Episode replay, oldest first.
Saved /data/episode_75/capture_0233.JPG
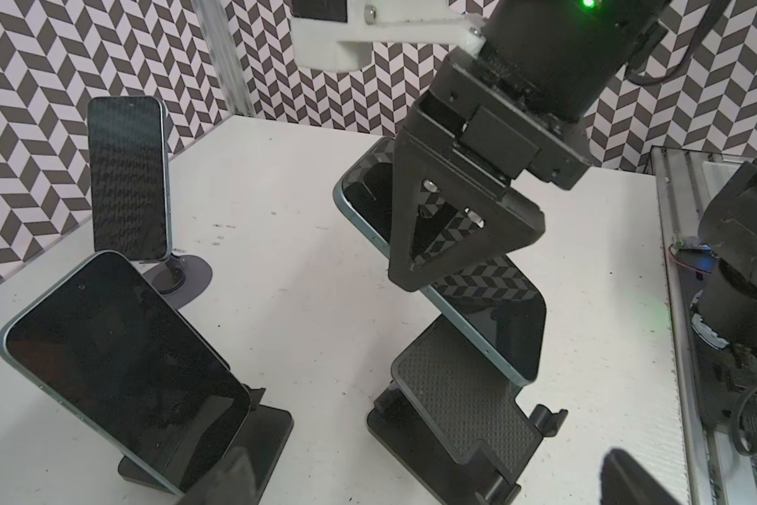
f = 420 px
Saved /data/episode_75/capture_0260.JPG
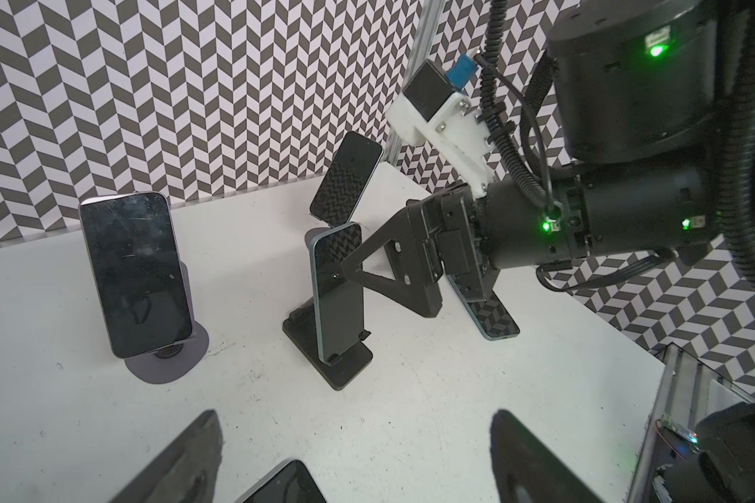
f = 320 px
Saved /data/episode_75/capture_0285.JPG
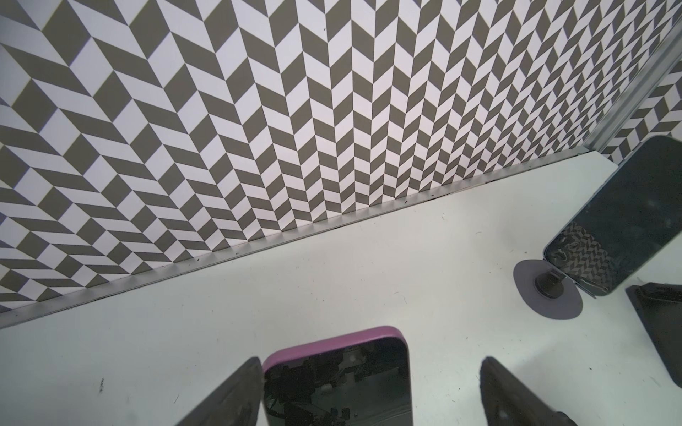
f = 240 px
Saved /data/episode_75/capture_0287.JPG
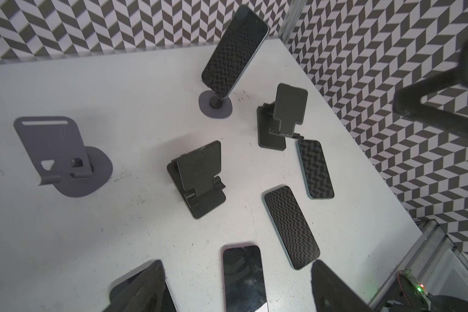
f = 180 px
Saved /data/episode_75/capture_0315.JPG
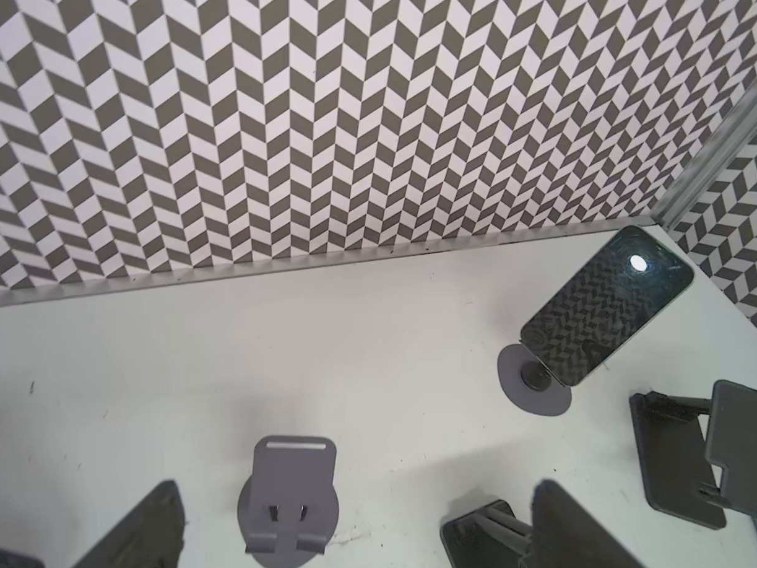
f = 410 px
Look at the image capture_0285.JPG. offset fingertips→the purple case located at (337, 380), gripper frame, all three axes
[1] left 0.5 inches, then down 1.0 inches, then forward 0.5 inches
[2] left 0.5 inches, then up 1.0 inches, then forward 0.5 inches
[1] left 0.5 inches, then down 1.0 inches, then forward 0.5 inches
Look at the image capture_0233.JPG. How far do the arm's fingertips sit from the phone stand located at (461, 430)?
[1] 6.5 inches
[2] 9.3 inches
[1] 6.5 inches
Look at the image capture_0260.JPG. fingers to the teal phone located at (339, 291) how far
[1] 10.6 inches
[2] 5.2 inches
[1] 10.6 inches
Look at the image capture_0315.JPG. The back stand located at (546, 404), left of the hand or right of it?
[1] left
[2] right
[2] right
